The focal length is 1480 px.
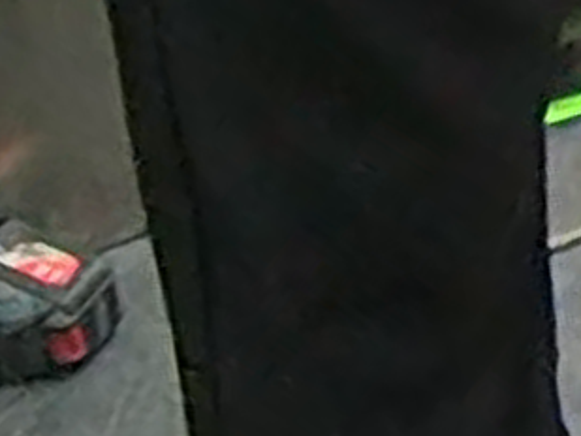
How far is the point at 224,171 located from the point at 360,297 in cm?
6.7

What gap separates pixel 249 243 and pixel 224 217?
0.042 ft

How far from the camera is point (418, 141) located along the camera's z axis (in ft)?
1.642

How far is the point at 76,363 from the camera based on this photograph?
1118mm

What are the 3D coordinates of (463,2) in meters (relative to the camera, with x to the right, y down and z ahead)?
(0.056, -0.070, 0.478)

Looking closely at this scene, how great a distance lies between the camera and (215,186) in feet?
1.714

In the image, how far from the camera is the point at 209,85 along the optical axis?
49.6 centimetres

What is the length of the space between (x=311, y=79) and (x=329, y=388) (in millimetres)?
130

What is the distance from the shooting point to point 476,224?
1.782 feet

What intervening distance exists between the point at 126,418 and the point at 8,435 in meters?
0.086

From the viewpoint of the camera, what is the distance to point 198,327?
57.5 centimetres

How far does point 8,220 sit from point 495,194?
664mm

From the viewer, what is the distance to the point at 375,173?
1.636 ft

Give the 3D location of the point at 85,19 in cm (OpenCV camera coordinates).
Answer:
(-15.5, -15.0, 110.4)

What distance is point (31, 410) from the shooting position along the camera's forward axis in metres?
1.097

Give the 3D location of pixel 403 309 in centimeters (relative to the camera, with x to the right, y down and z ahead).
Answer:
(4.1, 3.3, 54.2)

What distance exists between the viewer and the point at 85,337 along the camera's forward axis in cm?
111.4
